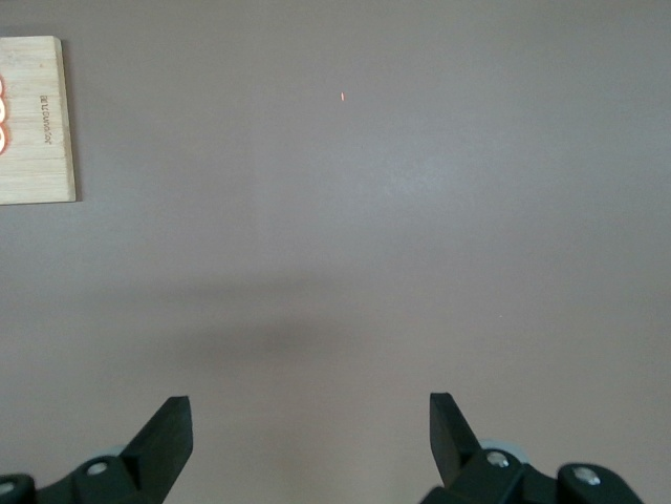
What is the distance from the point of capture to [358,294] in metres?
0.626

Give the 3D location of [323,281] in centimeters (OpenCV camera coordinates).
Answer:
(-2.3, 4.3, 62.5)

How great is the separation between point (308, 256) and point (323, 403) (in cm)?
23.5

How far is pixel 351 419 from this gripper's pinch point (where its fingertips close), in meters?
0.523

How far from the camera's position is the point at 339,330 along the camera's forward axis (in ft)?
2.071

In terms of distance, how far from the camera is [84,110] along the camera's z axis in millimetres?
604

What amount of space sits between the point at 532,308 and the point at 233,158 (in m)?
0.511

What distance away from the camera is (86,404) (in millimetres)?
648

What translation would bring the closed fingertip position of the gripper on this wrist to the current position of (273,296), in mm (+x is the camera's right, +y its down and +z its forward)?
(-90, 7, 464)

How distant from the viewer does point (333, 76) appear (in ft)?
1.954

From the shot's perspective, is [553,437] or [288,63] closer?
[288,63]

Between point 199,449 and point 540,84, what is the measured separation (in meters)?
0.773

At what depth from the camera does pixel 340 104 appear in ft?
1.966

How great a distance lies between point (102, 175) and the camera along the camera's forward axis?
0.613 metres

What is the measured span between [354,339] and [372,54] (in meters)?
0.429

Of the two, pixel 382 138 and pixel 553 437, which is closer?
pixel 382 138

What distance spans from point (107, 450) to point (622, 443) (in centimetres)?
83.0

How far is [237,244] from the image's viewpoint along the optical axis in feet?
2.037

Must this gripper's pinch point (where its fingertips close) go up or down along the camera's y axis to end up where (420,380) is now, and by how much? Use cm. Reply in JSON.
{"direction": "down", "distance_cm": 14.0}

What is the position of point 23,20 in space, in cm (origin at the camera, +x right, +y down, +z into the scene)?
(-46.2, -34.2, 59.3)

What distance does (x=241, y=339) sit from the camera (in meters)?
0.634

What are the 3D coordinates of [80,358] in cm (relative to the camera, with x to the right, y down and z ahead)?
(-41.1, 16.7, 64.0)

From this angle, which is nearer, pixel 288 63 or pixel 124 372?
pixel 288 63

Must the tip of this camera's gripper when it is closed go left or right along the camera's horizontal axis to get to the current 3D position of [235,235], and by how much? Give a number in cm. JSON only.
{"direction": "left", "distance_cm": 14.6}

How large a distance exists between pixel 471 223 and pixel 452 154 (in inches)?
4.18
